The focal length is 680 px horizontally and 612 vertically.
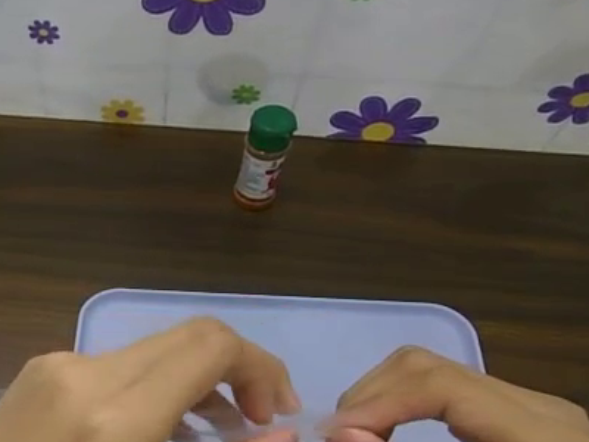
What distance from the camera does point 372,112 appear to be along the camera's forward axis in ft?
2.306

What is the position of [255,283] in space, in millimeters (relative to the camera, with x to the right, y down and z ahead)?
(-31, 58, 590)

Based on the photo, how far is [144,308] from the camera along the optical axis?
0.498m

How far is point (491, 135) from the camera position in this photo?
73.6cm

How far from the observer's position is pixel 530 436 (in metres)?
0.206

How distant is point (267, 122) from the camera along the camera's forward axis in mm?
577

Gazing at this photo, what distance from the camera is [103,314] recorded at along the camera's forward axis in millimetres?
495

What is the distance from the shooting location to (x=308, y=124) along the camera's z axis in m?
0.712

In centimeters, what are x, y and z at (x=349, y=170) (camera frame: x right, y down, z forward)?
(4.9, -5.1, 71.3)

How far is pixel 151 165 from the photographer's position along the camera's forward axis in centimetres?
67.7

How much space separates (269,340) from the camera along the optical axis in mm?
498
